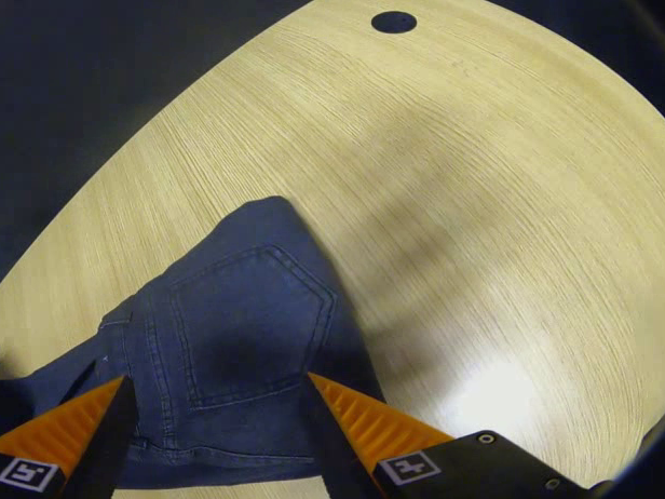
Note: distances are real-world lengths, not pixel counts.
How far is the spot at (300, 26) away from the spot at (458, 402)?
Somewhere around 47.2 centimetres.
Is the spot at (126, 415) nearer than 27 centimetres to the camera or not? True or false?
true
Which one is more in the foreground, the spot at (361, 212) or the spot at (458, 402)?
The spot at (458, 402), it seems.
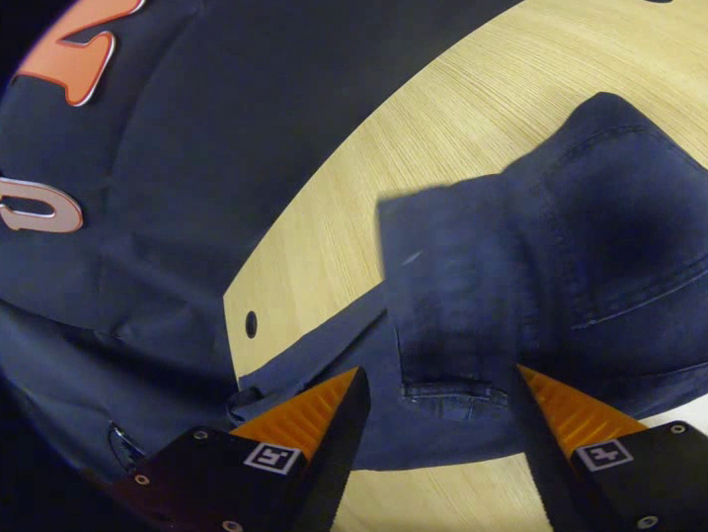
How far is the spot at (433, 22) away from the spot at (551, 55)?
Somewhere around 16.0 centimetres.
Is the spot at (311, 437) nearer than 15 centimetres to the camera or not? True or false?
true
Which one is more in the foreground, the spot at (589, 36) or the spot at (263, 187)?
The spot at (589, 36), it seems.
